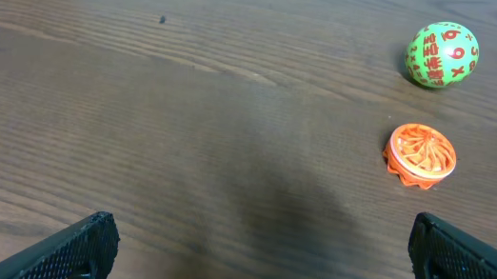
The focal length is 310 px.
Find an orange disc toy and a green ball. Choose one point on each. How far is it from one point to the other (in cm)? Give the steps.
Orange disc toy: at (420, 154), depth ≈ 24.2 cm
Green ball: at (441, 57), depth ≈ 29.1 cm
Offset across the image ≈ 9.8 cm
Depth offset = 29.1 − 24.2 = 4.9 cm
Total distance = √(offset across the image² + depth offset²) = √(9.8² + 4.9²) = 11.0 cm
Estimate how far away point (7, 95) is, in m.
0.276
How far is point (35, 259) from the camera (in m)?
0.065
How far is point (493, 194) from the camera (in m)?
0.253
